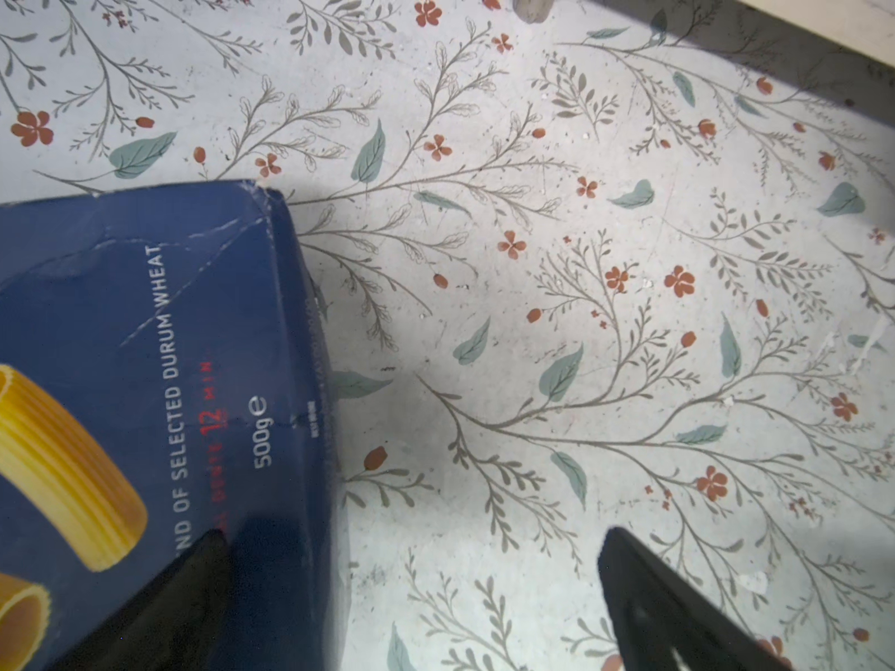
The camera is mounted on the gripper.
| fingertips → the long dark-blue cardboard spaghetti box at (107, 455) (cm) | 8 |
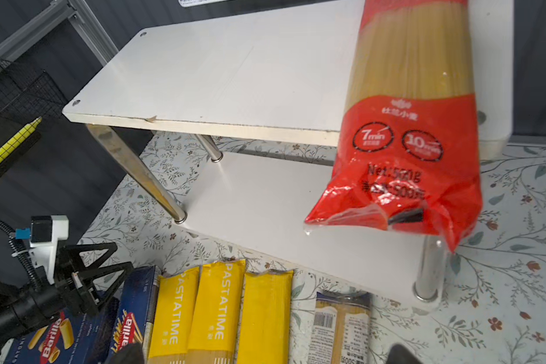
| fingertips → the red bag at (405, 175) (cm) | 10 |
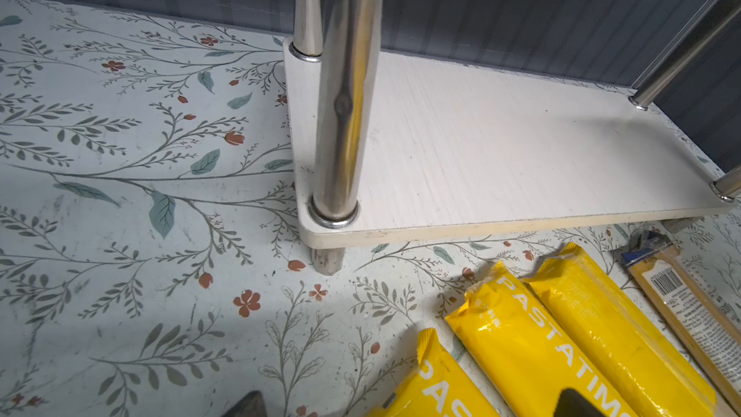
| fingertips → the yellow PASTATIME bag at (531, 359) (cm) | 14 |
